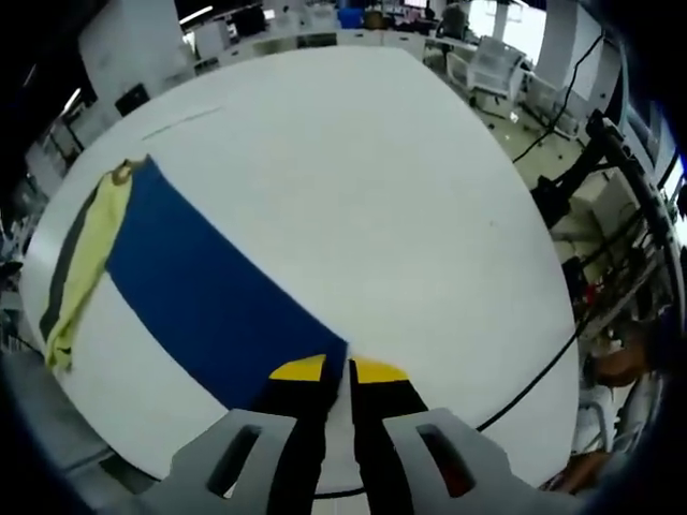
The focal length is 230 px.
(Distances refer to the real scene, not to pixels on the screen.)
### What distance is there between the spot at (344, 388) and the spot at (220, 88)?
0.717 meters

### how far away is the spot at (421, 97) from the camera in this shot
0.307 meters

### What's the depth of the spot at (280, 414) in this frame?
0.060 meters

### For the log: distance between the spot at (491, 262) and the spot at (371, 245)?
0.100 meters

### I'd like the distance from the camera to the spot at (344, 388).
0.122 meters

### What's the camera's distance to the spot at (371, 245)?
0.169 meters

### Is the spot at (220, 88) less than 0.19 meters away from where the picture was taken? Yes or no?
no

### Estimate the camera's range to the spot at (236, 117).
0.303 meters

